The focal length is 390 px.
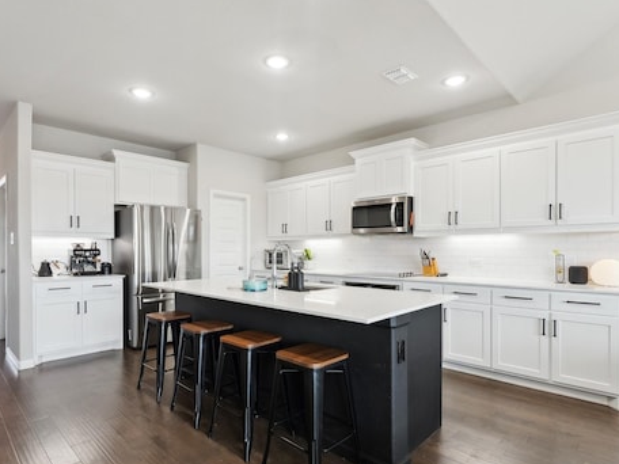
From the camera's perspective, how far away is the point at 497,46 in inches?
129

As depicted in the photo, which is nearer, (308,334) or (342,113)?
(308,334)

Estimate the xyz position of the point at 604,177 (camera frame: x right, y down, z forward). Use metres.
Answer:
(2.48, -0.45, 3.44)

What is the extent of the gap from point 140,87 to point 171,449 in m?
3.16

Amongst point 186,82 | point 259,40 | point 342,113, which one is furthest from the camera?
point 342,113

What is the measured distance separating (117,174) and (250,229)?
83.9 inches

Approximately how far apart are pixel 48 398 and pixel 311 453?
98.1 inches

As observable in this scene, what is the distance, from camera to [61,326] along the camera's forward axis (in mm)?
4140

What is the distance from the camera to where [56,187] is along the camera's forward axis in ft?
14.2

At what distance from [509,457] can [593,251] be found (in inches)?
91.7

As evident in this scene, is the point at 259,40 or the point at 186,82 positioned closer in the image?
the point at 259,40

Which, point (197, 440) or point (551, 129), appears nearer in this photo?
point (197, 440)

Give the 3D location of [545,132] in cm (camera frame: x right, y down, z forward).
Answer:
(215, -90, 373)

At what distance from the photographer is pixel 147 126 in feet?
15.8

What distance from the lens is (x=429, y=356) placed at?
8.42 ft

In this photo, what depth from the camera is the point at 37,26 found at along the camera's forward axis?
2.65m

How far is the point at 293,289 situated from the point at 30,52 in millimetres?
2778

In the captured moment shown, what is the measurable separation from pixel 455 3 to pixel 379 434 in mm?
2752

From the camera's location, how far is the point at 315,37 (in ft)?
9.51

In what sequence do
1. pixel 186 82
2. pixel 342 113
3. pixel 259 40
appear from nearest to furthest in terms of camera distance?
pixel 259 40
pixel 186 82
pixel 342 113

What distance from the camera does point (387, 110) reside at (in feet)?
14.6

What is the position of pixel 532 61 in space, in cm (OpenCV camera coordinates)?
(198, -151, 366)

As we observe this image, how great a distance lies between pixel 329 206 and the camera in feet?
18.4
